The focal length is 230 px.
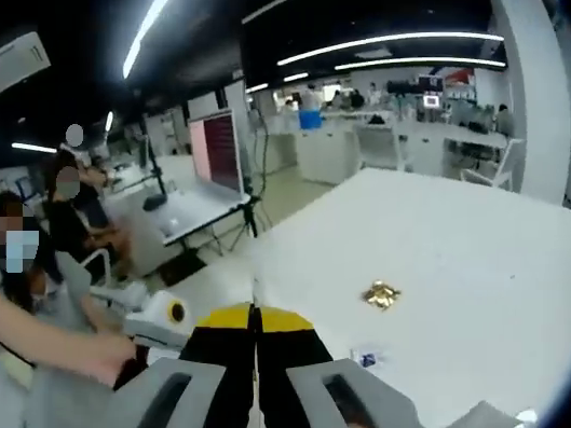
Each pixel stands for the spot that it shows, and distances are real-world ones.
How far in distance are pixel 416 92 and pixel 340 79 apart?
169.4cm

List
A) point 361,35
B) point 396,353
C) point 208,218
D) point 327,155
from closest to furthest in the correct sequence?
point 396,353, point 208,218, point 327,155, point 361,35

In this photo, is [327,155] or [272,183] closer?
[327,155]

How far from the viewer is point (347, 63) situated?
4.015m

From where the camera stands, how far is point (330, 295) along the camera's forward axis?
43.7 cm

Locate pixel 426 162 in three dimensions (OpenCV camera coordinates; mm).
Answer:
(1419, -488, 1915)

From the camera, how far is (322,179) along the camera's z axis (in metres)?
2.988

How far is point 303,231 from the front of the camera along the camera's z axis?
68.3 centimetres

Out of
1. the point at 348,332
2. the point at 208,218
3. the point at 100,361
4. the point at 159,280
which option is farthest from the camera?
the point at 159,280

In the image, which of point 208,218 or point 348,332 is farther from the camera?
point 208,218

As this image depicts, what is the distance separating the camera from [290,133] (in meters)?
3.043

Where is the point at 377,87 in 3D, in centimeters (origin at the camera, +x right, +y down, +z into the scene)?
(201.3, -260.4, 401.1)

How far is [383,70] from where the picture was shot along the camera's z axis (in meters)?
3.761

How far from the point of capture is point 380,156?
6.139 feet

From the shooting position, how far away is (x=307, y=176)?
316.4cm

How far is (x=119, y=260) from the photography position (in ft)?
4.259

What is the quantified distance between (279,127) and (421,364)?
134.08 inches

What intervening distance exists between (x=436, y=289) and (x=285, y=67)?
534.1cm

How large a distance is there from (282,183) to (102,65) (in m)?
3.169

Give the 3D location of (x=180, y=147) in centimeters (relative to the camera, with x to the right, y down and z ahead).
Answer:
(-225.3, -145.8, 444.0)

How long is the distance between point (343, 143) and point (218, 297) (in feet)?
8.092

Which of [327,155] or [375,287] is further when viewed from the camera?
[327,155]

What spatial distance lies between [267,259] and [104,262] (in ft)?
4.054
